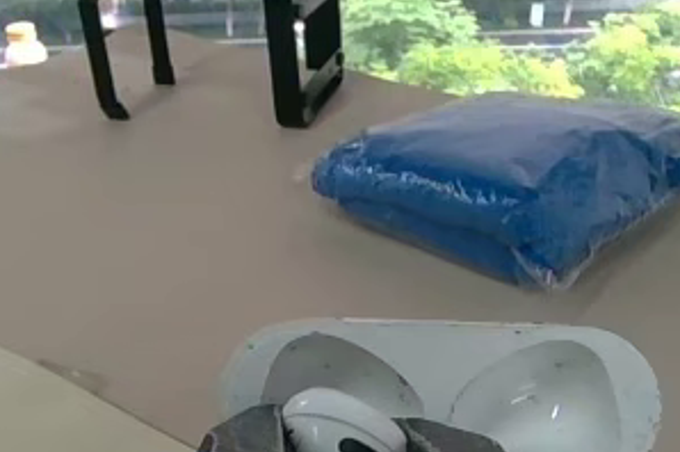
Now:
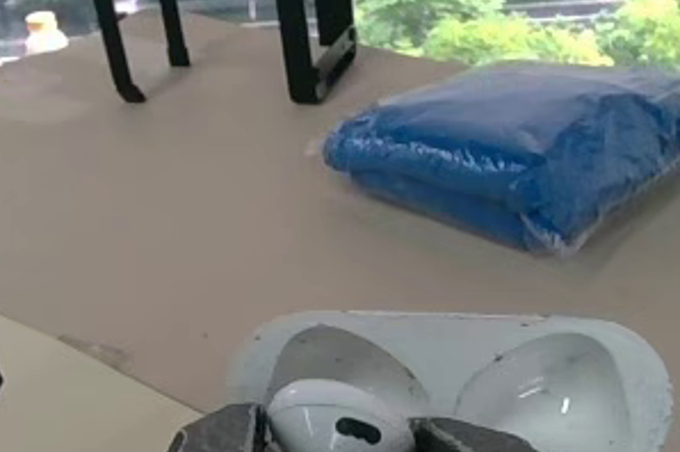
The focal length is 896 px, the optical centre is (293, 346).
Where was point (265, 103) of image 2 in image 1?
[250, 125]
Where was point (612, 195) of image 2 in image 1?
[603, 231]
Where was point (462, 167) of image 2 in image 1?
[453, 199]
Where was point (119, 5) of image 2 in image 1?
[104, 20]
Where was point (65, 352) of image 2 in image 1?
[42, 376]
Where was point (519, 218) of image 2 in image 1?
[510, 252]
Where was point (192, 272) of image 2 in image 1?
[176, 296]
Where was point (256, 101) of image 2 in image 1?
[241, 123]
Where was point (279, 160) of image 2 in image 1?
[265, 184]
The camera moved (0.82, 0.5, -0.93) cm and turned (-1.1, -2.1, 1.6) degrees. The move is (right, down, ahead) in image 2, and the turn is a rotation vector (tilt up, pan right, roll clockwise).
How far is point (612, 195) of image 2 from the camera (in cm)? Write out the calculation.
In image 1: (603, 231)
Lens distortion: small
Without the rotation = (603, 231) rotated by (1.1, 2.1, -1.6) degrees = (638, 203)
Disparity in x = 638 - 612 = 26 px
Pixels from centre = 638 - 293 = 345 px
Depth = (focal length * move right - pixels from centre * move ahead) / disparity = (896 * 0.82 - 345 * (-0.93)) / 26 = (734.72 - (-320.85)) / 26 = 1055.57 / 26 = 40.6 cm
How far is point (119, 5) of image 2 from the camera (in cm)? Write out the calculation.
In image 1: (104, 20)
Lens distortion: small
Without the rotation = (104, 20) rotated by (1.1, 2.1, -1.6) degrees = (128, 8)
Disparity in x = 128 - 119 = 9 px, too small to triangulate
Depth by eye ≈ 57.2 cm
